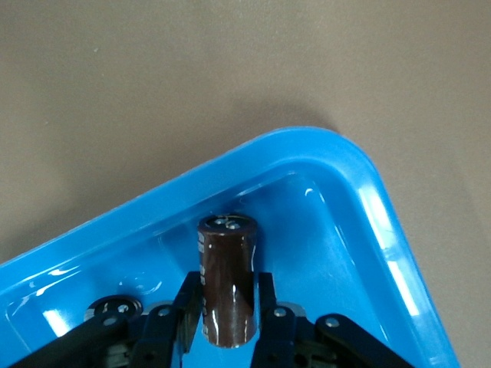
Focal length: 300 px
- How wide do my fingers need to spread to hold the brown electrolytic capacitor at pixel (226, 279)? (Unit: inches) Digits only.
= 1.0
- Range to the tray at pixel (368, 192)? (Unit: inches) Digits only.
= 4.8
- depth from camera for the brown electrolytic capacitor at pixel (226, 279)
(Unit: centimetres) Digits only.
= 13.8
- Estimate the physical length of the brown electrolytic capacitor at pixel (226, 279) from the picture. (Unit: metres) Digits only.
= 0.063
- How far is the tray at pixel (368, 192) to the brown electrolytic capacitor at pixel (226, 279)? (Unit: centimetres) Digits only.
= 7.4
